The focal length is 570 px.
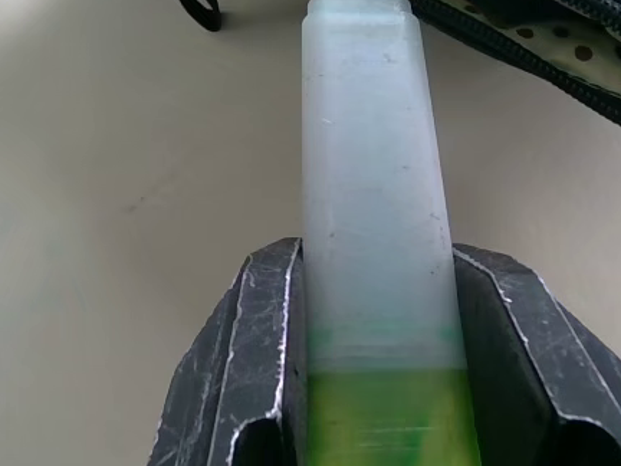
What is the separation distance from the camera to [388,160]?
0.10 m

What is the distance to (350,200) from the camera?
0.300 ft

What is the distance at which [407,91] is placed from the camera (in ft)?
0.34

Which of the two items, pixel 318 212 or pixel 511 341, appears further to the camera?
pixel 318 212

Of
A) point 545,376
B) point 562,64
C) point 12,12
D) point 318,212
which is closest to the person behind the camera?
point 545,376

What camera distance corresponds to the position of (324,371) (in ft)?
0.26

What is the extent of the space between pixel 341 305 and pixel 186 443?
0.03 m

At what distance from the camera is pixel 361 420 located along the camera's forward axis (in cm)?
7.9

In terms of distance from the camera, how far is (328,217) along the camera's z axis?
0.09m

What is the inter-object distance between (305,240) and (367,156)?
18 millimetres

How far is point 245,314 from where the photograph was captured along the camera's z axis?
0.07m

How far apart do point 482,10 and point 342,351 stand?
10.8 cm

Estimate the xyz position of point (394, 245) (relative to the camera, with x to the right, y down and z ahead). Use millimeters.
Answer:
(13, 2, 88)

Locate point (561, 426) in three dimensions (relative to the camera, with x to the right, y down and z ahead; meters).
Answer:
(0.026, 0.020, 0.058)

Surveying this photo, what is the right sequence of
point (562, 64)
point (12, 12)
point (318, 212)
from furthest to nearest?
point (12, 12) → point (562, 64) → point (318, 212)

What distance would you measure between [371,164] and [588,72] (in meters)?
0.08

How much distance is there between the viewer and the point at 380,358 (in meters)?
0.08

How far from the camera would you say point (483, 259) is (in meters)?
0.08

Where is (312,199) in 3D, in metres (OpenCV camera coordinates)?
(0.000, -0.006, 0.093)

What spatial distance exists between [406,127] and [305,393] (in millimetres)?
49

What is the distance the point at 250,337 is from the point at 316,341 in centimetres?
1.7

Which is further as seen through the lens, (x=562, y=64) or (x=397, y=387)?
(x=562, y=64)
